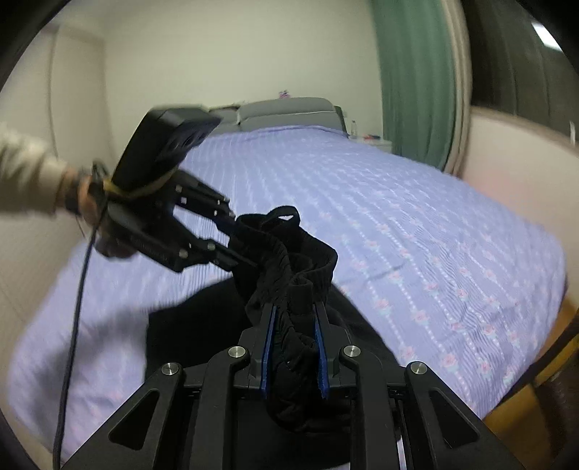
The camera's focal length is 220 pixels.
At what distance from the camera does the spot at 136,126 appear? Measure in cm. Digits only.
154
At what distance from the camera does the bed at 416,235 appear? Measure in cm. Digits only.
43
At what distance from the camera does the spot at 198,164 appear? Measure in cm. Digits only.
126
At what distance from the camera does the spot at 428,159 appear? Measure in cm. Digits only.
151
At what distance from the camera does the spot at 422,131 appear? Measure in cm. Digits only.
147
At what distance from the camera does the spot at 265,387 appear? Measure in cm. Digits only.
6
Roughly how far is the bed at 416,235 from the spot at 396,239 in the actual scene? Measure in cm. Digits only.
6
How far away from the viewer does the spot at 396,239 sit? Measure in cm. Digits only.
43
